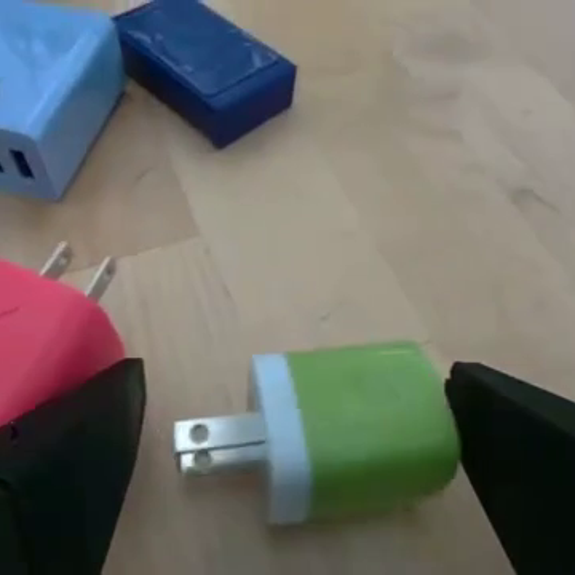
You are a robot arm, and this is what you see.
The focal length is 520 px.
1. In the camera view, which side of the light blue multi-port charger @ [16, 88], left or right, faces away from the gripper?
left
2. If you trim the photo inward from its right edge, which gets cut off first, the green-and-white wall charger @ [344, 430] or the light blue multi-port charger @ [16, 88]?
the green-and-white wall charger
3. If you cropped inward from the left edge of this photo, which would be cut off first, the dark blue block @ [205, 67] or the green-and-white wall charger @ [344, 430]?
the dark blue block
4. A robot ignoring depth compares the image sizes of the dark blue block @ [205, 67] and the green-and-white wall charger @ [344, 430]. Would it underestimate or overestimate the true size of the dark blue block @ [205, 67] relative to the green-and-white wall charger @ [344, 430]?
underestimate
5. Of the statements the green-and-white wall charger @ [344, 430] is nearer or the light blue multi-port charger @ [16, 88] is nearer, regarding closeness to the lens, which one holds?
the green-and-white wall charger is nearer
